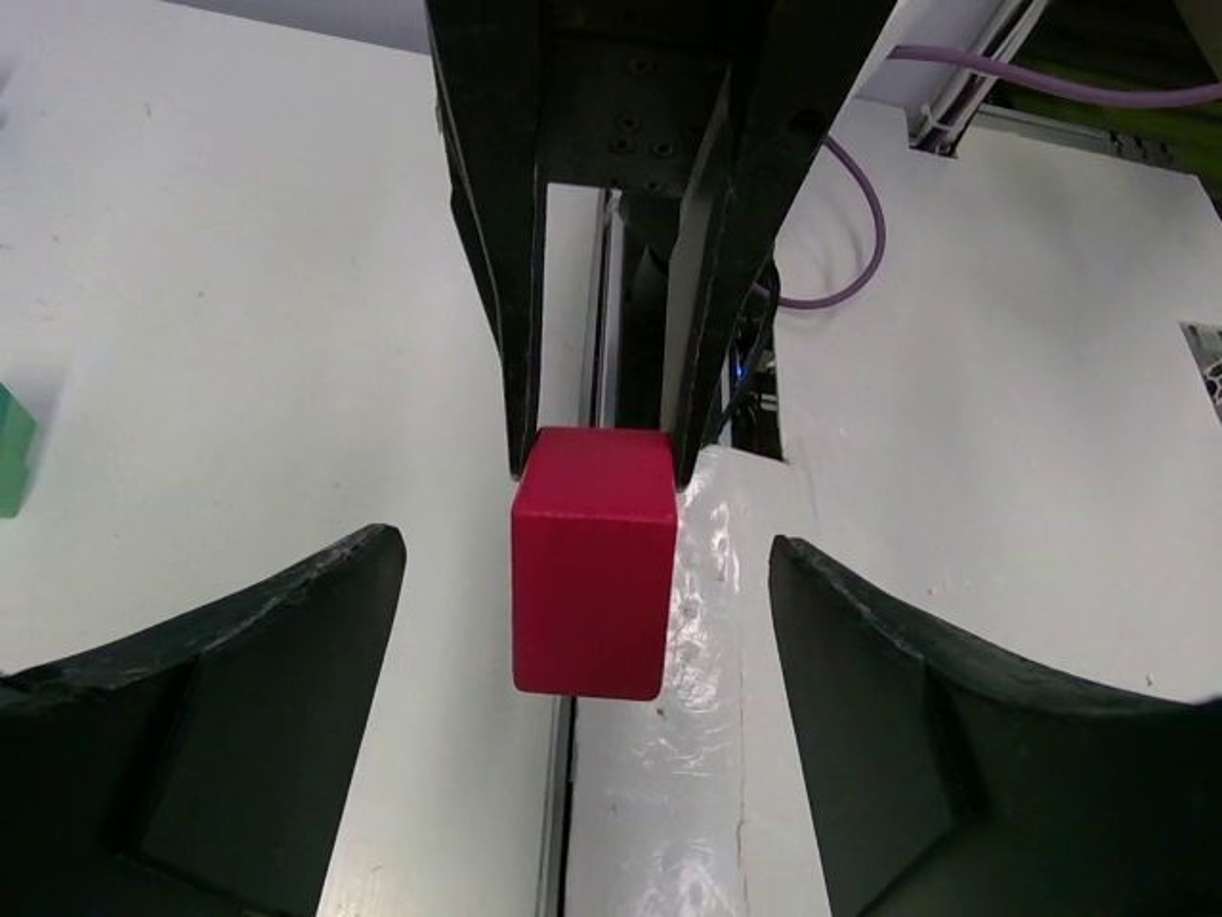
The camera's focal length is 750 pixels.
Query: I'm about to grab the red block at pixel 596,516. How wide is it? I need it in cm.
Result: 3.0
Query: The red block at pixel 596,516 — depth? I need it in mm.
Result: 137
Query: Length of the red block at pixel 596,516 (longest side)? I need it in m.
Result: 0.058
